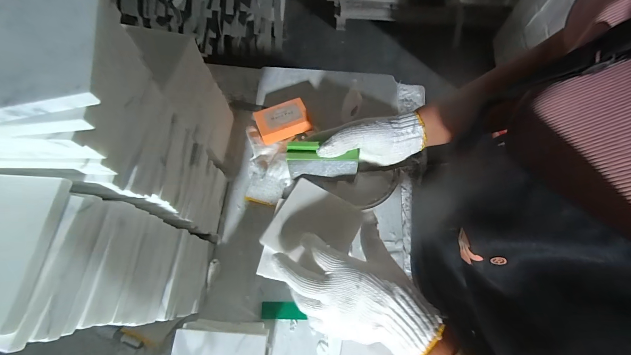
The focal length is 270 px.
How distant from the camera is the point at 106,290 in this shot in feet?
0.754

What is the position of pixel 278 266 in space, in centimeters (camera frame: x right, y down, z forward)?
(-4.0, 9.7, 29.6)

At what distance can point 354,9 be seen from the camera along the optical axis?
1644 mm

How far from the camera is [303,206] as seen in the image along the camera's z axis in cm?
35.1

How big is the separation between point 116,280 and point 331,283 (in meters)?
0.194

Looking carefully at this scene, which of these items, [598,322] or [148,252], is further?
[148,252]

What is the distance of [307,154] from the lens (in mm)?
350

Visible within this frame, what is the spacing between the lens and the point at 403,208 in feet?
1.552

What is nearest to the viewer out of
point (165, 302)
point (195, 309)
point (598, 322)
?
point (598, 322)

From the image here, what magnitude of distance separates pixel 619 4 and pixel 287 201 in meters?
0.331

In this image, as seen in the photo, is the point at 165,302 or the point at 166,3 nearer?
the point at 165,302

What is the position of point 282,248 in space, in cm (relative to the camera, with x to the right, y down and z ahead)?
(-4.0, 8.8, 33.5)

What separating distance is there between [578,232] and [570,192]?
22 mm

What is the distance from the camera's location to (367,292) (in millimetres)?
264

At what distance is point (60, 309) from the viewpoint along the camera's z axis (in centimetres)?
19.5

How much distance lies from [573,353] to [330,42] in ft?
6.241

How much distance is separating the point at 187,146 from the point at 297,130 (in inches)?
8.26

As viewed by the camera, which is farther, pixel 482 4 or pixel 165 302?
pixel 482 4

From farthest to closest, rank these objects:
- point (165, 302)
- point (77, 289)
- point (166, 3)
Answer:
1. point (166, 3)
2. point (165, 302)
3. point (77, 289)

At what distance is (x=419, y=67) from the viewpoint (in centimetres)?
164.9

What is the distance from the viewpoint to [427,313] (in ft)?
0.874

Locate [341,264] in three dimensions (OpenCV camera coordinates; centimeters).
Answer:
(2.7, 8.8, 27.6)

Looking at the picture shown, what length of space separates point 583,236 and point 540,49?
287 millimetres
